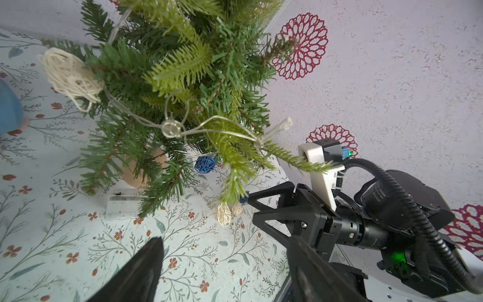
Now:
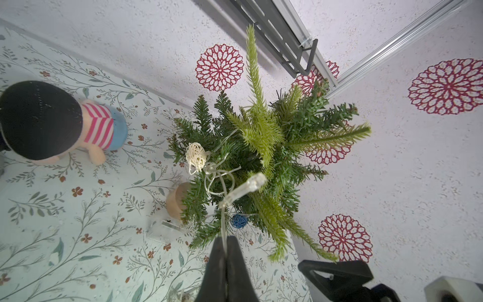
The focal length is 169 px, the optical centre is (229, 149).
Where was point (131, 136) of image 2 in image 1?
[38, 107]
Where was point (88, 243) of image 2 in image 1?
[17, 255]
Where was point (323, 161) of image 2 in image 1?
[298, 75]
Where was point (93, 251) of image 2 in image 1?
[30, 261]
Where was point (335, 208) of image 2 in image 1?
[317, 120]
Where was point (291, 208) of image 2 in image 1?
[259, 122]
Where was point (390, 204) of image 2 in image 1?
[372, 97]
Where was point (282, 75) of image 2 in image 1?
out of view
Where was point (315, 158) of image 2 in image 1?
[289, 75]
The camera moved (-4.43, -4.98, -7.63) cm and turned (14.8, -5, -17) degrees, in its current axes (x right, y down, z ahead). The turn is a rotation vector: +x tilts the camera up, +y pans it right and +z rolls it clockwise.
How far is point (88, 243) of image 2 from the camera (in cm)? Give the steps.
Same point in image 1: (17, 255)
Lens distortion: small, but non-square pixels can throw off triangulation
Depth ≈ 28.2 cm
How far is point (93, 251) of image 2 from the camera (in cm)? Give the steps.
Same point in image 1: (30, 261)
Lens distortion: small, but non-square pixels can throw off triangulation
Depth ≈ 28.2 cm
